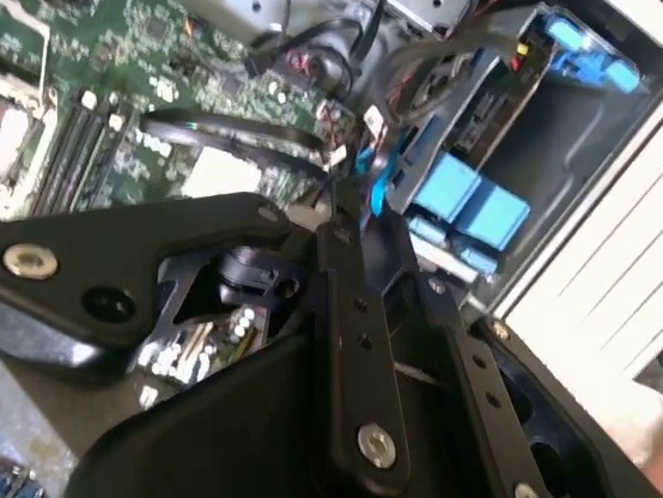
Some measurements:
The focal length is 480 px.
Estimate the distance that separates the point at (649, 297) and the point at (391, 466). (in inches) Looks like 18.5in.
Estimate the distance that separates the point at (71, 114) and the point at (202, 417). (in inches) Looks like 12.7in.
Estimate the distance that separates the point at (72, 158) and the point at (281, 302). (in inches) Looks like 11.2in.
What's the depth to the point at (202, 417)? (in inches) 2.6in, roughly.
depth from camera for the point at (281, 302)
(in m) Approximately 0.109m.
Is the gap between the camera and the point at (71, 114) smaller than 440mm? yep
